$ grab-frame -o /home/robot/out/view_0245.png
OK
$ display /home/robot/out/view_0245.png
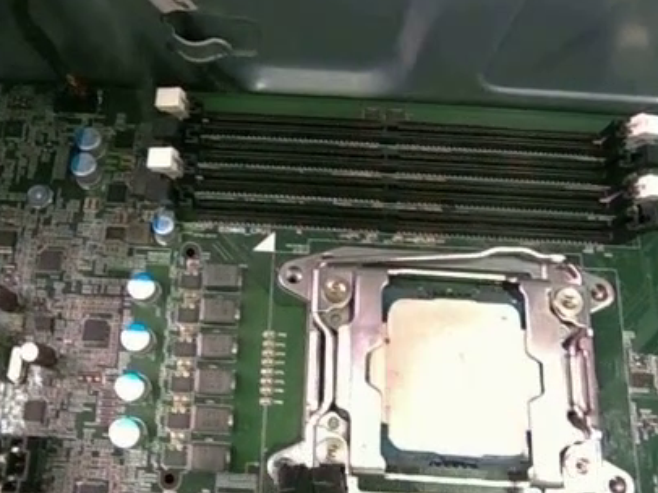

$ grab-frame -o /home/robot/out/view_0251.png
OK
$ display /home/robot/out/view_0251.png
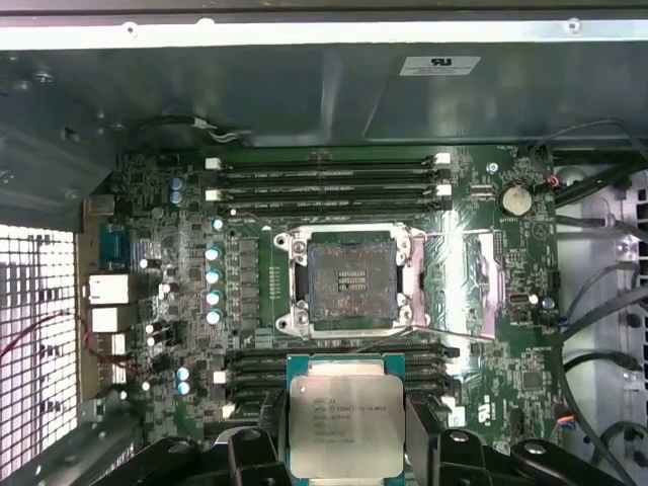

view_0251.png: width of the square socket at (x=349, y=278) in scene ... 88 millimeters
